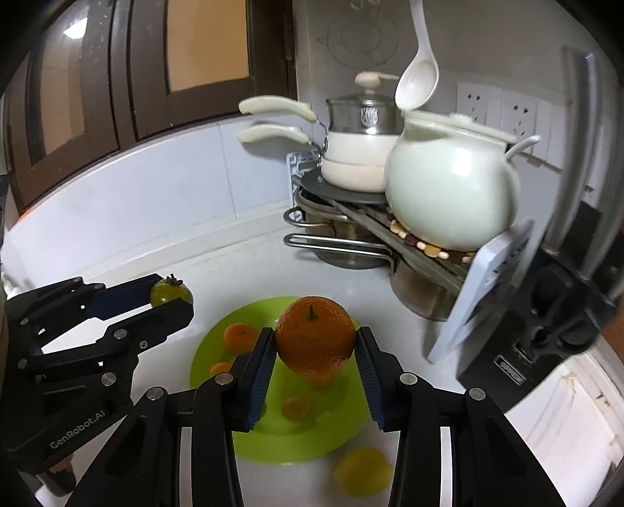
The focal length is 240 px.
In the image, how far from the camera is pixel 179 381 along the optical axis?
0.246m

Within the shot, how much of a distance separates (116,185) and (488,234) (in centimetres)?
56.3

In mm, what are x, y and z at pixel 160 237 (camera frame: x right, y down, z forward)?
(-318, -63, 418)

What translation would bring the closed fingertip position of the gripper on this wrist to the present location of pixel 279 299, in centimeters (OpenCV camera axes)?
(-5.1, 0.8, 20.3)

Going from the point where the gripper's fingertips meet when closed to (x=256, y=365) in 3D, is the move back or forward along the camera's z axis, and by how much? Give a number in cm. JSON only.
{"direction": "back", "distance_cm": 4.3}

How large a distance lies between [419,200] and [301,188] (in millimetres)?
255

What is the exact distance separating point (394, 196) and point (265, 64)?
1.399 ft

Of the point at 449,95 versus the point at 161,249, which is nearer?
the point at 449,95

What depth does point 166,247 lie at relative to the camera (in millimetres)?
421

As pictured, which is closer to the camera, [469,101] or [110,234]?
[469,101]

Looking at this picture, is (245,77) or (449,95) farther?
(245,77)

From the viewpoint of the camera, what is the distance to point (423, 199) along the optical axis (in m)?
0.194

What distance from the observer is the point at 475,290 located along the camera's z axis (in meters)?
0.164

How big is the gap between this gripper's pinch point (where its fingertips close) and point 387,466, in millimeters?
139

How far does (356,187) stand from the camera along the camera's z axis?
328mm

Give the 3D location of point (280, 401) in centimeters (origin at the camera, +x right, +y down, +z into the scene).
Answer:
(-3.8, 14.5, 23.1)

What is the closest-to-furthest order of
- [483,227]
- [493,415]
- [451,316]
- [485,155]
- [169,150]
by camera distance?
1. [493,415]
2. [485,155]
3. [483,227]
4. [451,316]
5. [169,150]

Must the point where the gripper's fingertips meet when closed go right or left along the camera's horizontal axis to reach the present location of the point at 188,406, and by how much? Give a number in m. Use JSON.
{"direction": "left", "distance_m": 0.045}

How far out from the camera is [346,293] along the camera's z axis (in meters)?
0.366

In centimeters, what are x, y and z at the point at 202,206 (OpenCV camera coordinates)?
(-22.4, -12.2, 43.1)

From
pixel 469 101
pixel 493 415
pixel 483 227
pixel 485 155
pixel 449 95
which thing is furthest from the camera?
pixel 449 95

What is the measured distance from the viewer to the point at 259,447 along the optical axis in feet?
0.587

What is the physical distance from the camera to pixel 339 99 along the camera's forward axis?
0.294 meters

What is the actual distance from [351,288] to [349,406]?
0.194 metres

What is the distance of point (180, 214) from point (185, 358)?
28.5 cm

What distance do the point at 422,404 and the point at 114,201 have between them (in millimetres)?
527

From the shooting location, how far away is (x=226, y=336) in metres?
0.264
